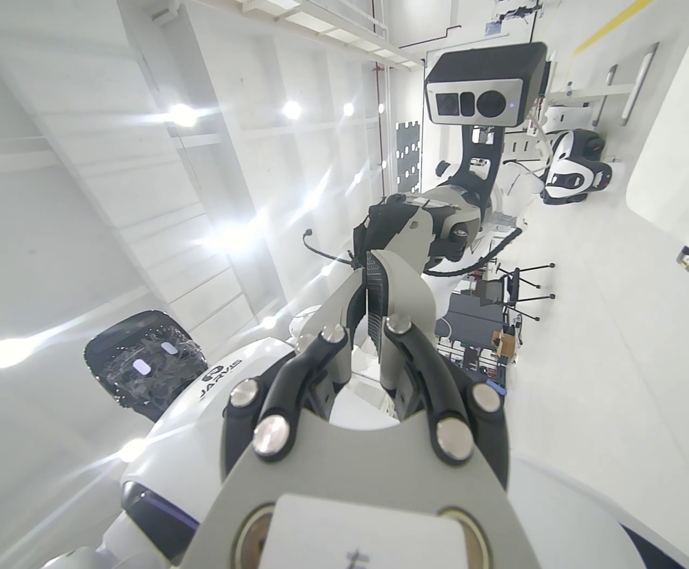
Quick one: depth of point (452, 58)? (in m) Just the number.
0.16
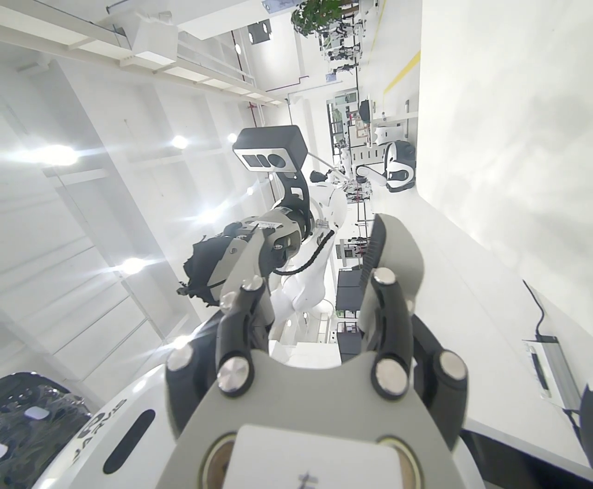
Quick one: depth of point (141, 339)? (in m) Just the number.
3.91
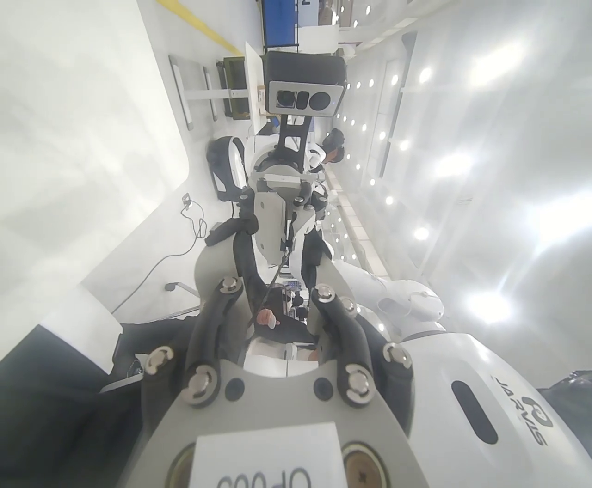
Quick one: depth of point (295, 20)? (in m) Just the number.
4.42
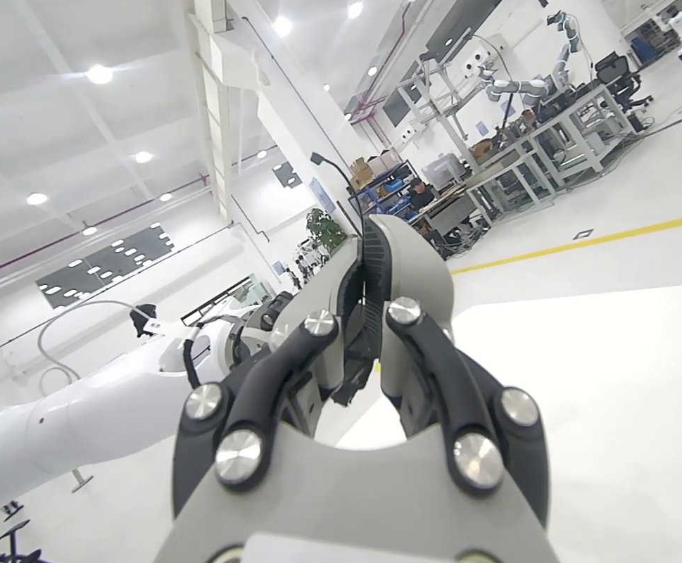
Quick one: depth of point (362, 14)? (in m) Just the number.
4.09
